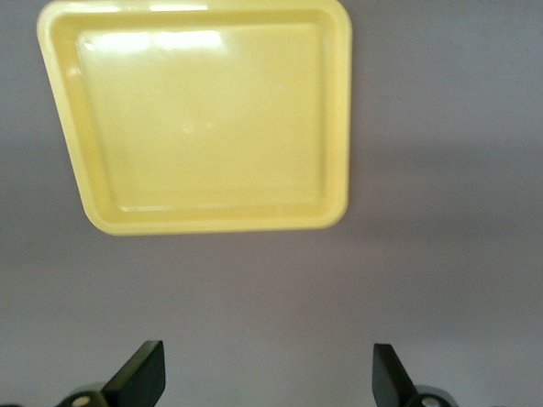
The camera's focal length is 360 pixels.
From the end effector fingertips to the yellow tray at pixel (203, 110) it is 13.7 inches.
